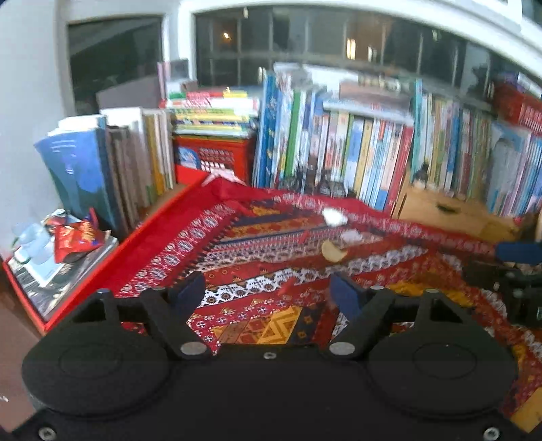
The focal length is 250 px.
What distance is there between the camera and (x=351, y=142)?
54.8 cm

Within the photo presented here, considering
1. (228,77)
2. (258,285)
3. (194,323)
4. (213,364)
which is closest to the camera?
(213,364)

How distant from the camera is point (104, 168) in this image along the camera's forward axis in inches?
15.19

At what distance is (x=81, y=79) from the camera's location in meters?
0.443

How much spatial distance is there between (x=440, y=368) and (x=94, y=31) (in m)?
0.803

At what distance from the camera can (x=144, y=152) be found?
521 millimetres

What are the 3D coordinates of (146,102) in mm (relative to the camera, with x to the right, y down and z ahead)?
(-385, -346, 673)

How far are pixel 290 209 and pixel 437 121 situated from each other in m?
0.408

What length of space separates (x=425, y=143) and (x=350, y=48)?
0.376 metres

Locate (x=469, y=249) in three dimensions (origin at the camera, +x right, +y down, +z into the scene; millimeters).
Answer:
(480, 87, 464)

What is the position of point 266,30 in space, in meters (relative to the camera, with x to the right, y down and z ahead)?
(-0.009, -0.601, 0.676)

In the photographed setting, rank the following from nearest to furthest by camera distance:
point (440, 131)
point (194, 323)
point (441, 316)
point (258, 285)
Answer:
point (441, 316), point (194, 323), point (258, 285), point (440, 131)

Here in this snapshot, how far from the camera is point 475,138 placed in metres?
0.431

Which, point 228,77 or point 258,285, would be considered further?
point 228,77

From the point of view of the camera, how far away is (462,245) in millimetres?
475

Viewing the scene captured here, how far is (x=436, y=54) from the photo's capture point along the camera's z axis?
51.6 cm

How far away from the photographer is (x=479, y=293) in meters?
0.362

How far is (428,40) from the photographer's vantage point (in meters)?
0.502

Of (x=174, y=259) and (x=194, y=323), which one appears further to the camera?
(x=174, y=259)

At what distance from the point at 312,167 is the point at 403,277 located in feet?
1.067

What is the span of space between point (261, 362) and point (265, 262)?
0.383m

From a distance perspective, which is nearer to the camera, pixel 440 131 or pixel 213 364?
pixel 213 364

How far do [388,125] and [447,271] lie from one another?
338 mm
